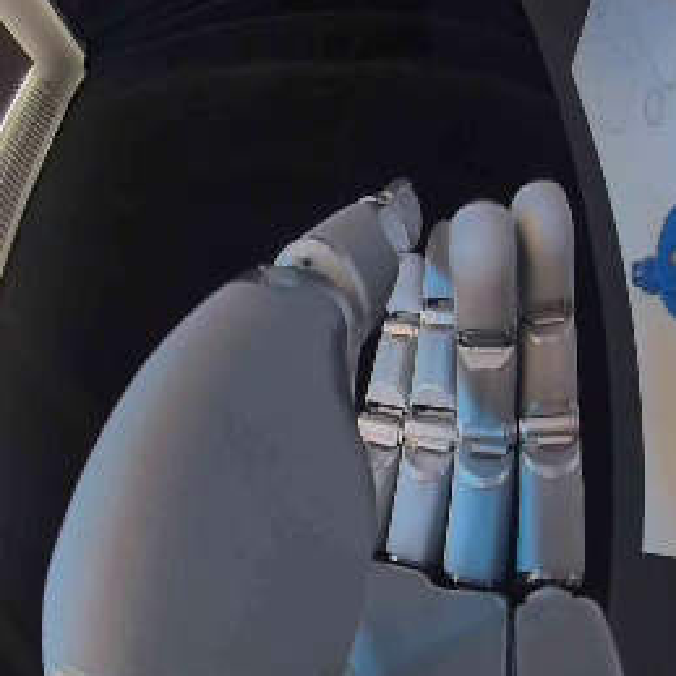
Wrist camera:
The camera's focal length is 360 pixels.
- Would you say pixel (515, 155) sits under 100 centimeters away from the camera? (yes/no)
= yes
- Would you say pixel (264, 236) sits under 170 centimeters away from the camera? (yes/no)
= yes
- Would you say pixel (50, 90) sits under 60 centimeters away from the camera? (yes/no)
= no
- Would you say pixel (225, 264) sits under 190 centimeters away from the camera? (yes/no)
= yes
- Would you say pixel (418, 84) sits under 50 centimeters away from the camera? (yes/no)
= no
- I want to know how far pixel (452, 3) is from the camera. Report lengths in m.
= 0.814
